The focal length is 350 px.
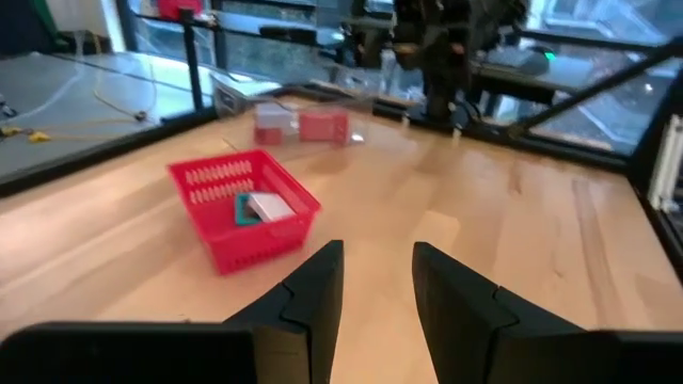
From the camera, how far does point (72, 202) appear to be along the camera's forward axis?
1.313ft

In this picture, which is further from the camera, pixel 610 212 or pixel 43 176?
pixel 610 212

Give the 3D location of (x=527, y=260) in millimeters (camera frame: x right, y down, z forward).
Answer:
(207, 74, 389)

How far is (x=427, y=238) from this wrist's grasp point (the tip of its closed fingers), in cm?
31.2

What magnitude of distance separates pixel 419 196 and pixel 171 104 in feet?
10.923

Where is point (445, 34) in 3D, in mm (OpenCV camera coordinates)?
(138, -220, 470)

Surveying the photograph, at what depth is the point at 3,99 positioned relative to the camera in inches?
112.40

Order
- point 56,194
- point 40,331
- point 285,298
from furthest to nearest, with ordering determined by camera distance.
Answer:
point 56,194, point 285,298, point 40,331

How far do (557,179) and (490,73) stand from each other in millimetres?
485

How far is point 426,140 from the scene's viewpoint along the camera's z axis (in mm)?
677

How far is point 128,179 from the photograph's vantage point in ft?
1.485

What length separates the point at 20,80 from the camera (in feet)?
10.990

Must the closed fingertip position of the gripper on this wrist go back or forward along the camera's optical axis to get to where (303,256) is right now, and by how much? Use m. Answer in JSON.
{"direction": "forward", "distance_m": 0.250}

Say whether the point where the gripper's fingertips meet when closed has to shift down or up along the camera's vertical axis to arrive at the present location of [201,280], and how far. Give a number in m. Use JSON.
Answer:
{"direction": "down", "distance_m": 0.059}

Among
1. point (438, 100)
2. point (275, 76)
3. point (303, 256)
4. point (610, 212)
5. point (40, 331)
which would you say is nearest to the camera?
point (40, 331)

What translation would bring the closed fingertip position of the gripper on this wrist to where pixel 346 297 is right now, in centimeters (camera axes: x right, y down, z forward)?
(-0.9, 7.5, 21.0)

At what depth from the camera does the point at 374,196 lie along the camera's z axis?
47.8 cm

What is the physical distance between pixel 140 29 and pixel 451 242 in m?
5.320

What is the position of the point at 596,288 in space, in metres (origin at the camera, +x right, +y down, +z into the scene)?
(0.264, 0.098, 0.360)

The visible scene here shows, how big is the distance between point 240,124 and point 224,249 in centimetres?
41.1

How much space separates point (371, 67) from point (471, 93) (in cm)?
57.6

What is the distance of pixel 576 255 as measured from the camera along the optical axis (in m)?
0.406

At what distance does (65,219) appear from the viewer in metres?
0.373

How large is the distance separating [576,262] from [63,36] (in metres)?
5.974

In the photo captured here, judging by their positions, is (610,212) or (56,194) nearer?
(56,194)

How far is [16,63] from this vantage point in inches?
150.11

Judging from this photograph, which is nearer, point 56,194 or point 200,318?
point 200,318
